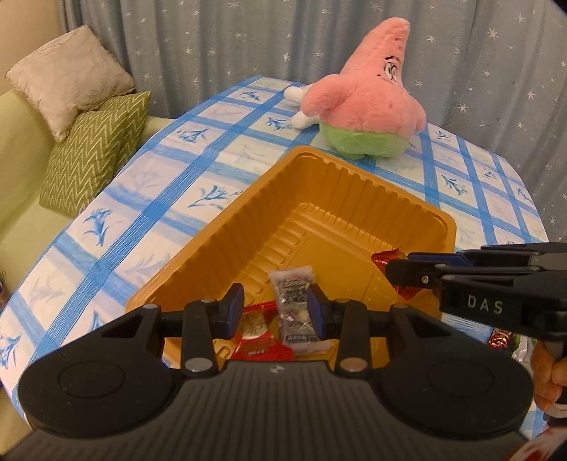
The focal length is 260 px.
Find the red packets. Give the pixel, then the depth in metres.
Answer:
(257, 337), 0.190 metres

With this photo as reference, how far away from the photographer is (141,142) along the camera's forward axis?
821 millimetres

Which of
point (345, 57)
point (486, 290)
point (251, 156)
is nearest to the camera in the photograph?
point (486, 290)

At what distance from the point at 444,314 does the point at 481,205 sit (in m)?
0.258

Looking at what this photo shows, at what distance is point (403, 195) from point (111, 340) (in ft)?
0.955

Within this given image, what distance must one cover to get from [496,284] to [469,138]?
745 mm

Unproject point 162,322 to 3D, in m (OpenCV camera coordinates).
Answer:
(-0.042, 0.036, 0.088)

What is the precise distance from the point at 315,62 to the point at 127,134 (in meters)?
0.623

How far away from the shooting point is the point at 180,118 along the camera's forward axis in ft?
1.533

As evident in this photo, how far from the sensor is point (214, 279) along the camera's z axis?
23.5 centimetres

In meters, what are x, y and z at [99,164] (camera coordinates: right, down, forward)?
(-0.529, -0.180, 0.649)

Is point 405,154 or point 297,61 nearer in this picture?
point 405,154

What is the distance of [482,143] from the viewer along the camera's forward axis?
57.1 cm

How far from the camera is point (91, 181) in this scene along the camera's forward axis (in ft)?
2.116

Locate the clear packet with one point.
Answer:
(296, 309)

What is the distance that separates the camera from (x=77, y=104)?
654 millimetres

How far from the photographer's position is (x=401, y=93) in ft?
1.057

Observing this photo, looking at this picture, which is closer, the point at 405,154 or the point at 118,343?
the point at 118,343

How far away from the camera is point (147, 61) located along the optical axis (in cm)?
79.7
